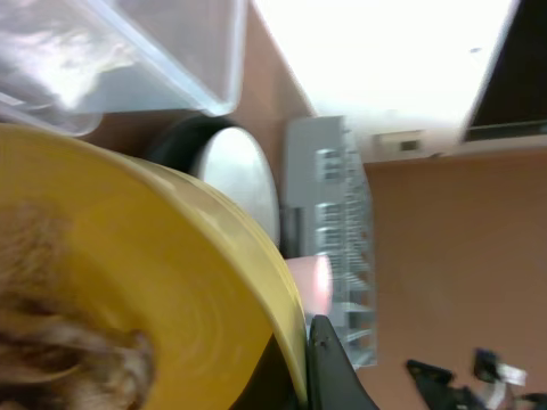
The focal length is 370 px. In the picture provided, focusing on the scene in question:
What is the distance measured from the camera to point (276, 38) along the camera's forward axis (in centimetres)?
62.6

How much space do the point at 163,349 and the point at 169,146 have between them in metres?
0.19

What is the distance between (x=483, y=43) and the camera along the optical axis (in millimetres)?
626

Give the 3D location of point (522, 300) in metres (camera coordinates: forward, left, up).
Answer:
(0.979, -0.704, -0.270)

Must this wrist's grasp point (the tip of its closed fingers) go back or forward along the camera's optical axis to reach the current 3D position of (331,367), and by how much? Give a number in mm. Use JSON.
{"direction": "back", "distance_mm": 29}

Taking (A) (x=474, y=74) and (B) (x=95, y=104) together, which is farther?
(A) (x=474, y=74)

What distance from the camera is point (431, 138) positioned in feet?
3.26

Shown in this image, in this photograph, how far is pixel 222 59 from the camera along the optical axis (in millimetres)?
202

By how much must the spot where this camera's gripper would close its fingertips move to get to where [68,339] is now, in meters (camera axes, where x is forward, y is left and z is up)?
(0.033, 0.075, -0.011)

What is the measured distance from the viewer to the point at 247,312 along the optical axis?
121 mm

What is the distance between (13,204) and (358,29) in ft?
1.98

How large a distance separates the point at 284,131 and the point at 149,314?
0.54 metres

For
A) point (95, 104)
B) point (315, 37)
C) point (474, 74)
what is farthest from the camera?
point (474, 74)

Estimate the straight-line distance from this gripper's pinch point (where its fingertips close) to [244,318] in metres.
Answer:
0.03

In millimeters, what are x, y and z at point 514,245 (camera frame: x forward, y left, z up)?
(1014, -704, -118)

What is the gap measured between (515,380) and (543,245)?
66.0cm

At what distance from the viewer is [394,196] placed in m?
1.15

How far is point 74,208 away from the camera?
0.408 feet

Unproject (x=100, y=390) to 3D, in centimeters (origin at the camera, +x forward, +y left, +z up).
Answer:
(12.6, 5.7, -6.1)

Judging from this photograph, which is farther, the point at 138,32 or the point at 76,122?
the point at 76,122

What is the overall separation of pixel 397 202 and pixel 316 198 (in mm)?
635

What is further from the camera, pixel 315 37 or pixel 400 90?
pixel 400 90

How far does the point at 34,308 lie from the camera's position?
127mm

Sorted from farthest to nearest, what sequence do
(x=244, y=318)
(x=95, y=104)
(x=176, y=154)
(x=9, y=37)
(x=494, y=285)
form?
1. (x=494, y=285)
2. (x=176, y=154)
3. (x=95, y=104)
4. (x=9, y=37)
5. (x=244, y=318)

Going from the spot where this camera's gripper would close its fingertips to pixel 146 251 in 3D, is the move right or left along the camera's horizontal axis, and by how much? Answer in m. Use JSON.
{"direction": "left", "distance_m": 0.050}

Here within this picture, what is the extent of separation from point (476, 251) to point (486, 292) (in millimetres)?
120

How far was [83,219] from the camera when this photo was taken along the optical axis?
126mm
